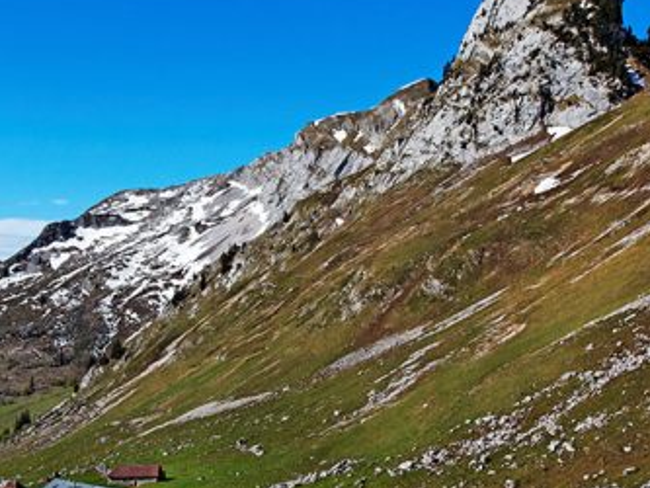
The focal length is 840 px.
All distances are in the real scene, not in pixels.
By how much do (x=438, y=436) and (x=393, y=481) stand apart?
7.04 metres

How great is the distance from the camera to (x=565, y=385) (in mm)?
74844

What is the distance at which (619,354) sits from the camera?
7543 cm

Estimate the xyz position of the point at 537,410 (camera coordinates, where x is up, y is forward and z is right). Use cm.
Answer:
(-1412, 7305, 1749)

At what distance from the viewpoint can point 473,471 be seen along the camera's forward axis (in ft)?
226

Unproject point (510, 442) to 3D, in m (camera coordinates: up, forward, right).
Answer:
(-16.25, 70.53, 14.80)

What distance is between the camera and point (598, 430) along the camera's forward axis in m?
65.8

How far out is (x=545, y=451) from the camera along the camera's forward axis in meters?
66.7

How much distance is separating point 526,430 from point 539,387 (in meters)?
7.07

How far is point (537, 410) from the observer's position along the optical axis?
73048 mm

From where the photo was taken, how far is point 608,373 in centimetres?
7304

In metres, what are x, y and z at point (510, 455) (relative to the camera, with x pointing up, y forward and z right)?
(-16.88, 68.55, 14.40)

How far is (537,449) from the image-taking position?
222 ft

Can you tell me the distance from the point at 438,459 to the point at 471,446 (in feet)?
10.2

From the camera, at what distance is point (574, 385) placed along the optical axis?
73981 millimetres

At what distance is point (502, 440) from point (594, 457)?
9.90 metres
